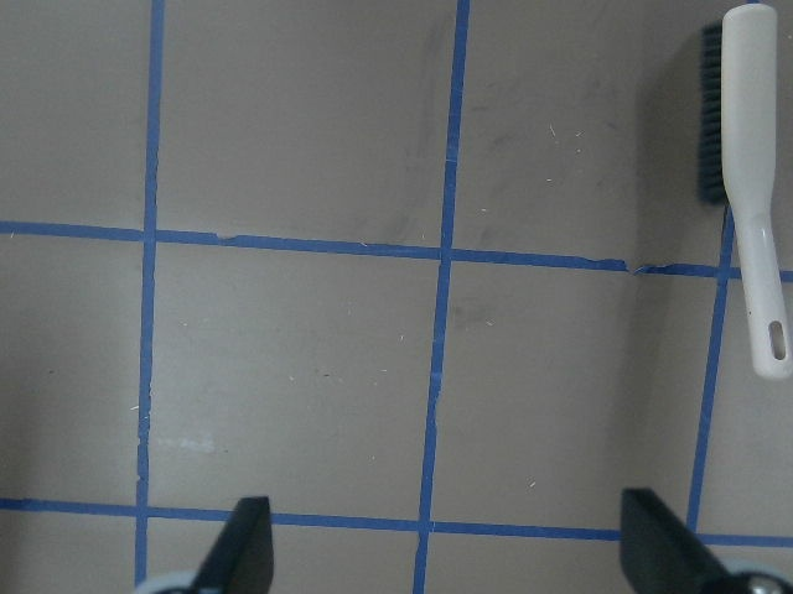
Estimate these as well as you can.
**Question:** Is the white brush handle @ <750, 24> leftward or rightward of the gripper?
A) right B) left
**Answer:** A

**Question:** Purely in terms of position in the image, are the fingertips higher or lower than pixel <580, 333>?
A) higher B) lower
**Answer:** B

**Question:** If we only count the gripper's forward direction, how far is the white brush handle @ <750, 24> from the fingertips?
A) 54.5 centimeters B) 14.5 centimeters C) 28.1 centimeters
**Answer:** C

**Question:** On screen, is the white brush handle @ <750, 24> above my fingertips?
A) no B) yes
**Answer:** B

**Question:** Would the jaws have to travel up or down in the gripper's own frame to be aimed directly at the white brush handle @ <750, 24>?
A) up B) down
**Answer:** A

